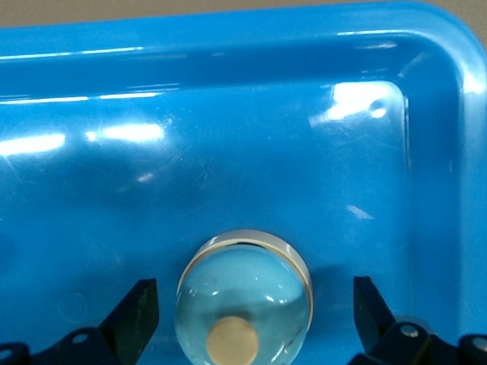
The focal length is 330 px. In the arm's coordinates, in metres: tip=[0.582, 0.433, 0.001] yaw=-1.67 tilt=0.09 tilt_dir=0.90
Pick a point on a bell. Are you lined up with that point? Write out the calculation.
Bell: at (243, 304)
Where the gripper would land: (255, 283)
Error right in the image ≈ 0.000 m
Error up in the image ≈ 0.005 m (measured parallel to the ground, though from here the point appears below the landing spot)
Image right, in the arm's axes = (cos(yaw), sin(yaw)) = (cos(-1.67), sin(-1.67)) = (-0.099, -0.995)
Image up, in the arm's axes = (-sin(yaw), cos(yaw)) = (0.995, -0.099)
Move = error right × image right + error up × image up = 0.000 × (-0.099, -0.995) + 0.005 × (0.995, -0.099) = (0.005, 0.000) m
Target = tip + move = (0.582, 0.433) + (0.005, 0.000) = (0.587, 0.433) m
Length of the move = √(0.005² + 0.000²) = 0.005 m
Lined up (within 0.02 m)? 0.005 < 0.02, so yes
